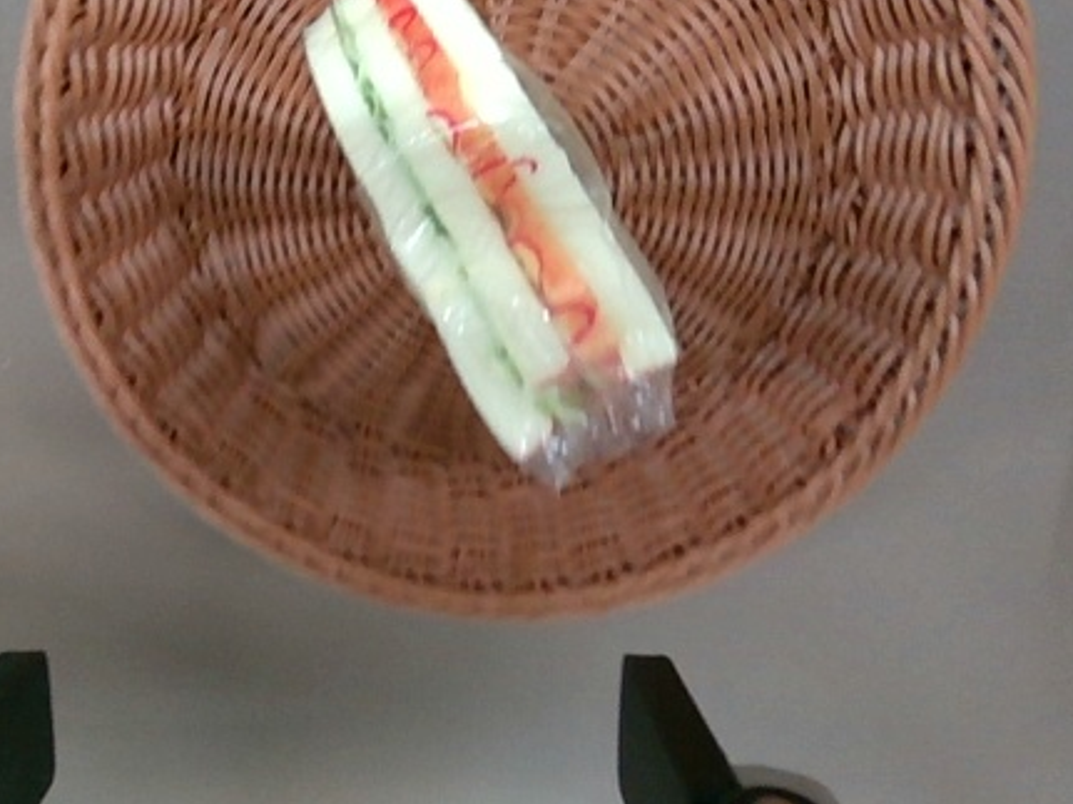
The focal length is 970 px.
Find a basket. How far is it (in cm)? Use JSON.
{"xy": [160, 26], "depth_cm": 29.9}
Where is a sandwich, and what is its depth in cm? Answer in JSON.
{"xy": [486, 210], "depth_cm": 24.0}
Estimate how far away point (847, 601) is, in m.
0.390
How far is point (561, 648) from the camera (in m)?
0.409
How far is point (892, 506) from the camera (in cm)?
37.3
